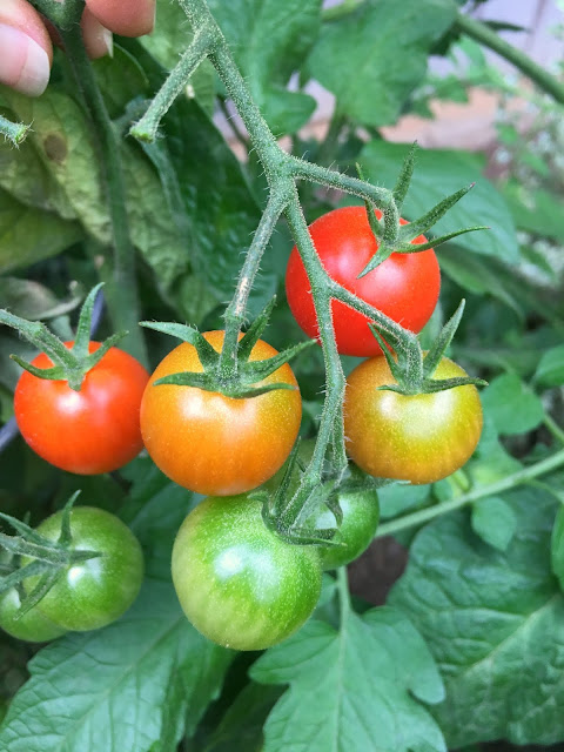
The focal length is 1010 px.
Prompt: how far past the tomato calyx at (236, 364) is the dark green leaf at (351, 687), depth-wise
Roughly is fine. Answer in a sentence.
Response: Seen from the camera, the dark green leaf at (351, 687) lies further off than the tomato calyx at (236, 364) by about 53 millimetres.

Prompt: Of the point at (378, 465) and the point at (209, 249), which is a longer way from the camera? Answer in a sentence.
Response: Given the point at (378, 465) and the point at (209, 249), the farther one from the lens is the point at (209, 249).

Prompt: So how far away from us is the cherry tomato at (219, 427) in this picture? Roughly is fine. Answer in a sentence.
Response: Relative to the camera, the cherry tomato at (219, 427) sits at a depth of 167 millimetres.

